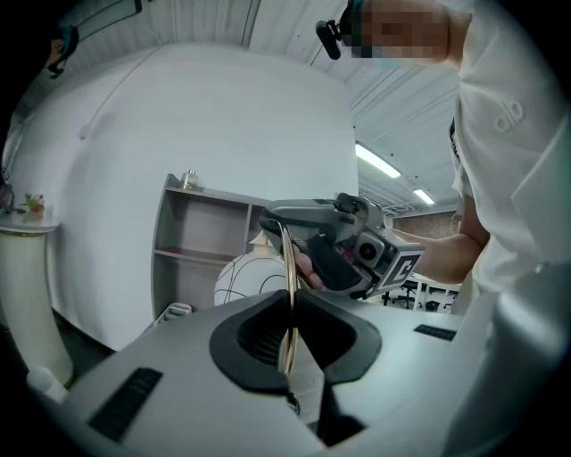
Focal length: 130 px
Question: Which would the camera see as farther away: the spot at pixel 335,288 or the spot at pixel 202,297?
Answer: spot at pixel 202,297

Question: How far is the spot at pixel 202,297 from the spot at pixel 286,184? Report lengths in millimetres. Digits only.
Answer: 642

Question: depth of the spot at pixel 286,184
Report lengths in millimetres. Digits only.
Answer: 649

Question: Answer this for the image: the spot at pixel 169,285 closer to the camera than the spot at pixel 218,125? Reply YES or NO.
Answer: YES

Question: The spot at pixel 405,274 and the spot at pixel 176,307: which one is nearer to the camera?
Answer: spot at pixel 405,274

